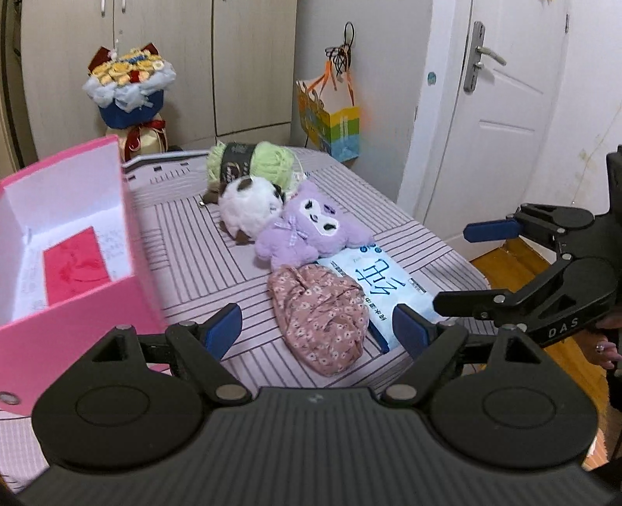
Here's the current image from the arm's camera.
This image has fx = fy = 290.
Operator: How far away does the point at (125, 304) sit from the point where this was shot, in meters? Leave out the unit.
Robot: 0.140
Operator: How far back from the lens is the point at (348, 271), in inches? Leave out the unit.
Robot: 11.1
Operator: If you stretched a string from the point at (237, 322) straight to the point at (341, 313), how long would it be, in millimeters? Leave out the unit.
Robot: 104
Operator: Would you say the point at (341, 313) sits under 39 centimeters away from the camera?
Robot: Yes.
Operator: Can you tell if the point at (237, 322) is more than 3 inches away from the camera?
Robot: Yes.
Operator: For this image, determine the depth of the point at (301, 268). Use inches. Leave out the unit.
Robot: 10.4
